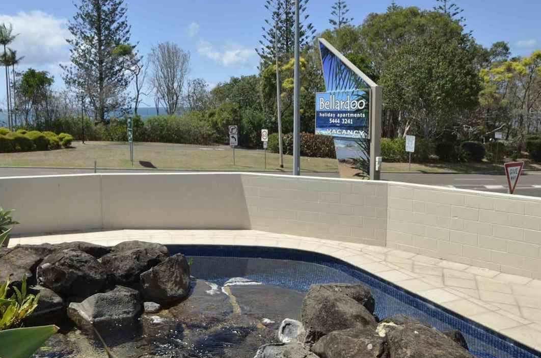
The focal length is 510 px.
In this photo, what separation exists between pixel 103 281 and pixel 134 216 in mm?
2281

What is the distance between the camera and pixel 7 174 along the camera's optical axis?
16.1 meters

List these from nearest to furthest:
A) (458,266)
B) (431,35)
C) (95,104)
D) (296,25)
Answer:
(458,266) → (296,25) → (431,35) → (95,104)

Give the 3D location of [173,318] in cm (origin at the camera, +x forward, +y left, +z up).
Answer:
(604, 115, -162)

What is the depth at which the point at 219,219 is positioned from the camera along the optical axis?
28.5 feet

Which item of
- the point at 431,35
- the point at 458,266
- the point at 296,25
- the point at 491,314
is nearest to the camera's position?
the point at 491,314

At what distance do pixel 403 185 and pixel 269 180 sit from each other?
2.07 metres

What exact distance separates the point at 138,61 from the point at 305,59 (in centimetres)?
1489

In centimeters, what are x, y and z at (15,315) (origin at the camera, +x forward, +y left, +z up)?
(489, 255, -137)

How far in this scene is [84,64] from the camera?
1443 inches

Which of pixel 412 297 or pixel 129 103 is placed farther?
pixel 129 103

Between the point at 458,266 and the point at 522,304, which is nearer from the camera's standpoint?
the point at 522,304

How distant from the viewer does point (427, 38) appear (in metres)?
28.4

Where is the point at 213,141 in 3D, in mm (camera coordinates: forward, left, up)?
(31071, 3594, 2336)

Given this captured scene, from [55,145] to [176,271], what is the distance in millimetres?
19177

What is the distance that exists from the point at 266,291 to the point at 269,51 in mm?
28066

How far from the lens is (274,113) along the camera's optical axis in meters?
30.3

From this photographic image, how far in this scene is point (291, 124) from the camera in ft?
95.7

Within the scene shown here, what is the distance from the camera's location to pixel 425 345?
452 centimetres

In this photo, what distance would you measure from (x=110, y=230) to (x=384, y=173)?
1453 centimetres

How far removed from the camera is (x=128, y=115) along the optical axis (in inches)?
1381

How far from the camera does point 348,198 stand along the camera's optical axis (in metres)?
8.11

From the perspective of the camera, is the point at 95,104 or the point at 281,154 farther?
the point at 95,104
